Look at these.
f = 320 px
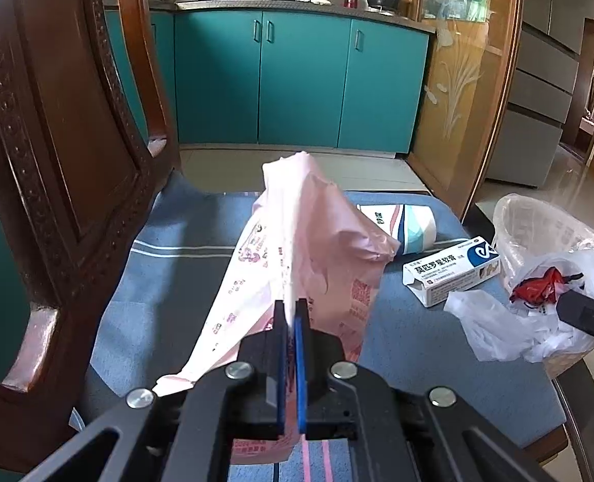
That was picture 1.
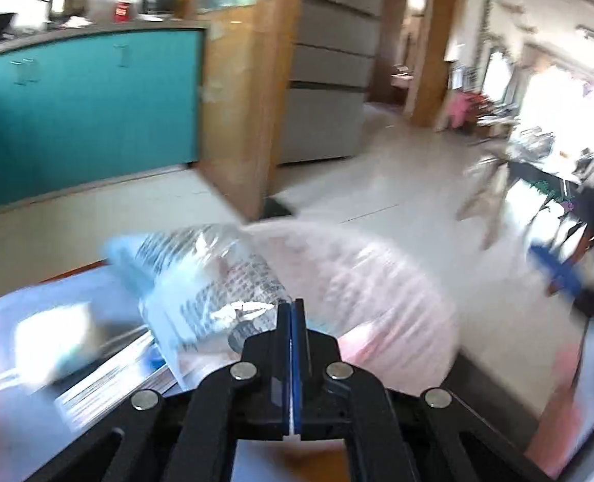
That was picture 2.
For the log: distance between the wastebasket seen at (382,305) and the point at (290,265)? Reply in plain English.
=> About 139 mm apart.
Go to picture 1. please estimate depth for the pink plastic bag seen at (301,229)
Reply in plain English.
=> Looks like 123 mm.
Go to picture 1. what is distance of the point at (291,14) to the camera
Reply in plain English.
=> Around 1174 mm.
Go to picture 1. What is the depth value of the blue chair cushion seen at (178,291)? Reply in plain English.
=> It's 295 mm away.
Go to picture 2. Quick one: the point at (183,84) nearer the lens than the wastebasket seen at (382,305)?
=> no
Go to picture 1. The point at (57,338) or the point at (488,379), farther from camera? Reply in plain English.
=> The farther one is the point at (488,379).
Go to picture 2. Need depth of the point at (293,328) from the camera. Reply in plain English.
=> Roughly 103 mm.
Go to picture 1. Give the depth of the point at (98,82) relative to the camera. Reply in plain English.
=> It's about 204 mm away.
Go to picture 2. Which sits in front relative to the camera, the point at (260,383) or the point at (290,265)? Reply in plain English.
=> The point at (260,383) is nearer.
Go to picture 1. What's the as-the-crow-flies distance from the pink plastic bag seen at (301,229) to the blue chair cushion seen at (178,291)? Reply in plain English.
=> Roughly 217 mm.
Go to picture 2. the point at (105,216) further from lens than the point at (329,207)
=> no
